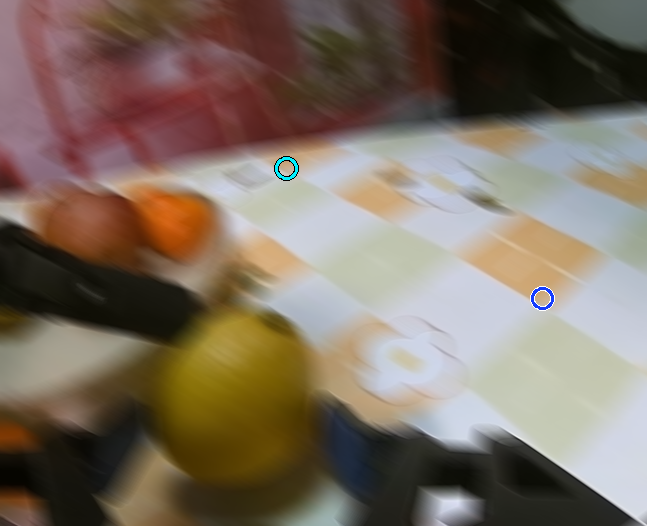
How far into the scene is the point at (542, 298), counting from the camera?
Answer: 200 mm
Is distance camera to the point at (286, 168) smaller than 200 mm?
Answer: no
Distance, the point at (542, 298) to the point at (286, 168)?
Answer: 232 mm
